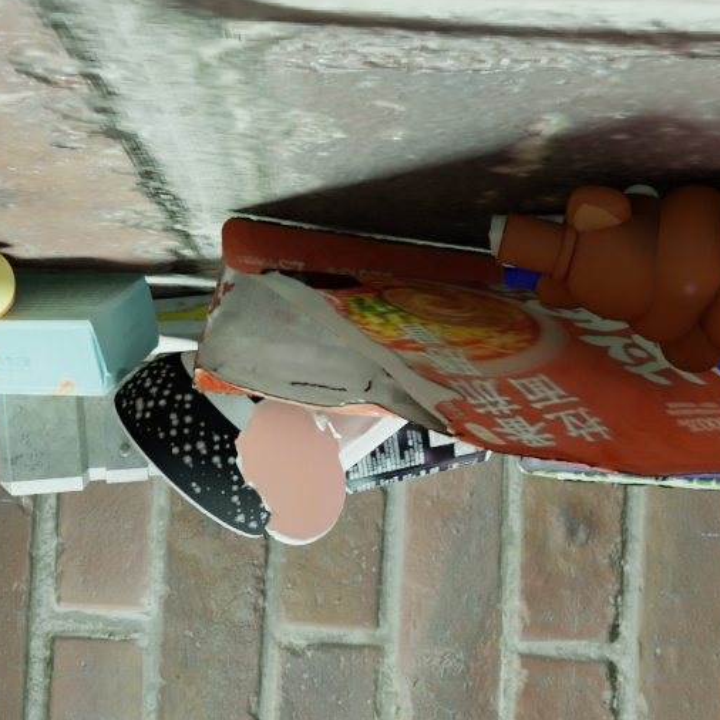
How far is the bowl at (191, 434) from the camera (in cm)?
75.8
